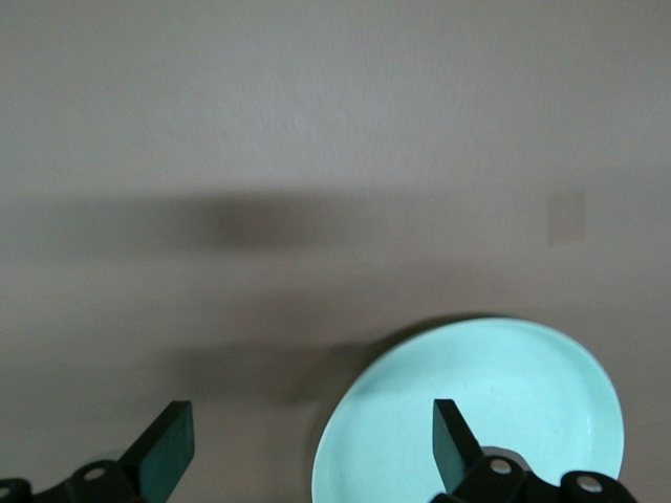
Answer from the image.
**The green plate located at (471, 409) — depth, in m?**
0.243

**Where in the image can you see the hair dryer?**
not visible

